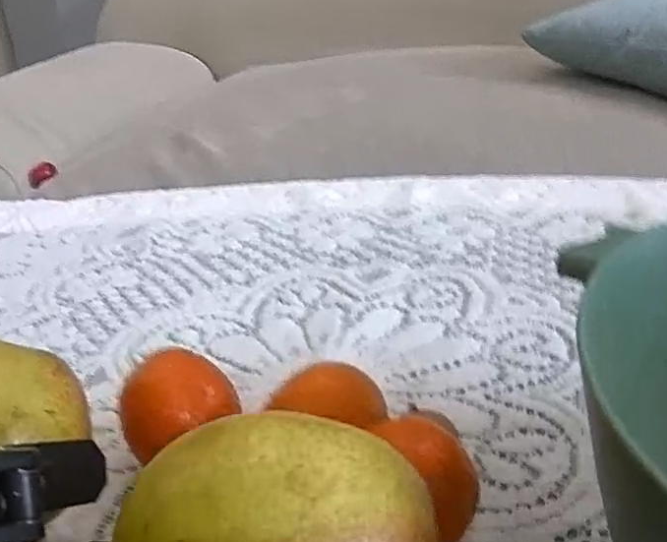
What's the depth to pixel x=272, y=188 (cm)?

57.1

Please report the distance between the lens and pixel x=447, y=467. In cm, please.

19.7

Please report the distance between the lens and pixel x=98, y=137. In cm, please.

92.9

